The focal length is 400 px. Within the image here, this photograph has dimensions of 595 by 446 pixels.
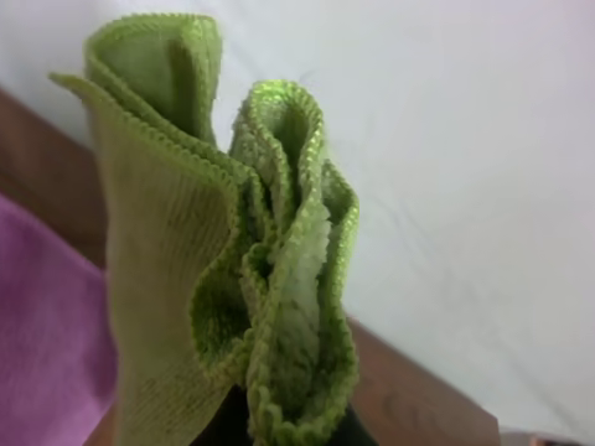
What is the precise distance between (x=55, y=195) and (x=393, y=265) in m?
0.381

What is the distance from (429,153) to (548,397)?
817mm

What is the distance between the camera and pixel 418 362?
2.417 ft

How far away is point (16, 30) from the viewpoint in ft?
0.927

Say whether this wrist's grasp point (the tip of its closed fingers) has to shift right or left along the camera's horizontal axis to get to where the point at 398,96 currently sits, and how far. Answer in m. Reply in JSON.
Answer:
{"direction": "right", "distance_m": 0.085}

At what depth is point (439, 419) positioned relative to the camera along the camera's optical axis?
73.8cm

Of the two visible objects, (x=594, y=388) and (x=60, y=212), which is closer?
(x=60, y=212)

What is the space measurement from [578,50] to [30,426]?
0.405 m

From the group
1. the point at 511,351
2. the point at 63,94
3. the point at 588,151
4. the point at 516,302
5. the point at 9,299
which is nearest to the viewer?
the point at 9,299

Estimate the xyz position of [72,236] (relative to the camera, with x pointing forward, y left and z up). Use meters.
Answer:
(0.304, 0.174, -0.010)

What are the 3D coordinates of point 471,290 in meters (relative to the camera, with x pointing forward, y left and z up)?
(0.549, -0.234, -0.091)

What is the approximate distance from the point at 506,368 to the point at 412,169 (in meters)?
0.586

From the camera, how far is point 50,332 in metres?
0.193

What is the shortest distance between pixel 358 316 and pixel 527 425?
843 mm

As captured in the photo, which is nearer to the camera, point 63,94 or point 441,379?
point 63,94

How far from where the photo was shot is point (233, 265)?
0.300 ft

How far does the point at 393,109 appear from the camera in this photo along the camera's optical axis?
33.4cm

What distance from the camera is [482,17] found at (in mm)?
275

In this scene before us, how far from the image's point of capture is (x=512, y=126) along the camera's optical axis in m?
0.341

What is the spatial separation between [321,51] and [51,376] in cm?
26.7

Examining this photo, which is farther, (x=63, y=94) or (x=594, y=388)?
(x=594, y=388)

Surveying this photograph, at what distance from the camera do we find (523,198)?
15.94 inches

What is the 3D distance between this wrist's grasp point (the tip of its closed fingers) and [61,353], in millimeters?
155

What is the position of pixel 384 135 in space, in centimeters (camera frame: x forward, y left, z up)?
(35.4, -7.6, 7.6)

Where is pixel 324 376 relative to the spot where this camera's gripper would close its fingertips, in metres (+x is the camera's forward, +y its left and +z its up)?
(-0.021, -0.009, 0.006)

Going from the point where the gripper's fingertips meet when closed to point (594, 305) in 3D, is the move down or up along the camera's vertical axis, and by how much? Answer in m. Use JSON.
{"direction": "down", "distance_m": 0.078}

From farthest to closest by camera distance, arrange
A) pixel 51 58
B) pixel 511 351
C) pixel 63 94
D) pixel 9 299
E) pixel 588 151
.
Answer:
pixel 511 351, pixel 588 151, pixel 63 94, pixel 51 58, pixel 9 299
